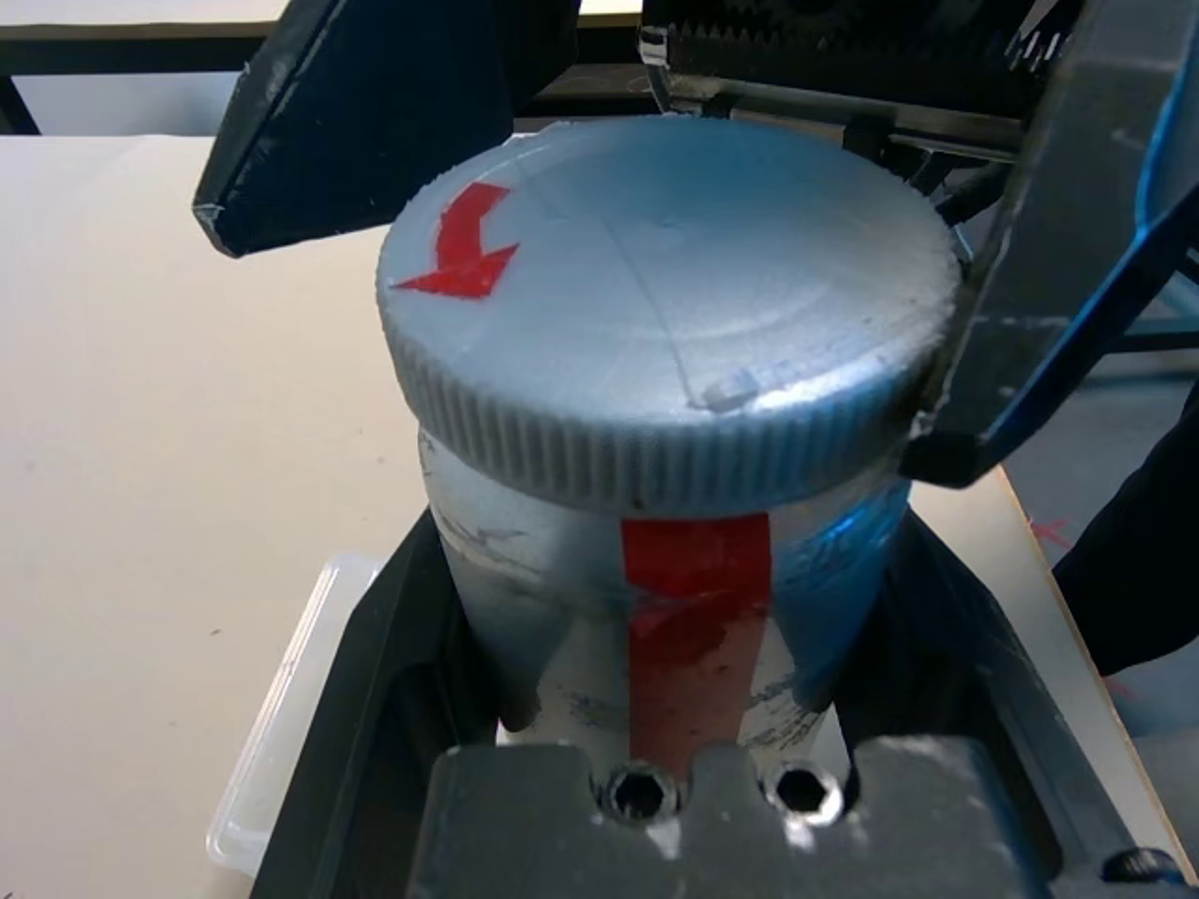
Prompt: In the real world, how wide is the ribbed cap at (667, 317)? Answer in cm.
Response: approximately 5.2 centimeters

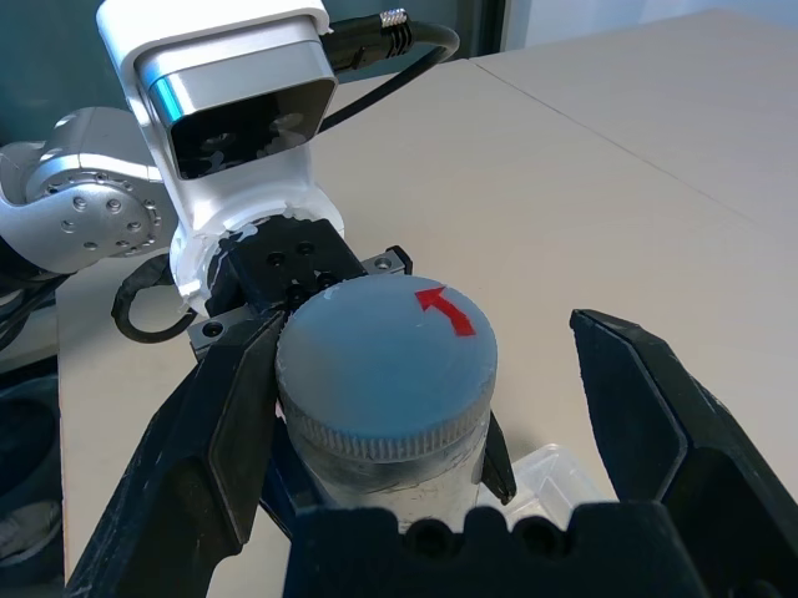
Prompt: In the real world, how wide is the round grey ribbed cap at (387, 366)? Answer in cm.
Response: approximately 4.9 centimeters

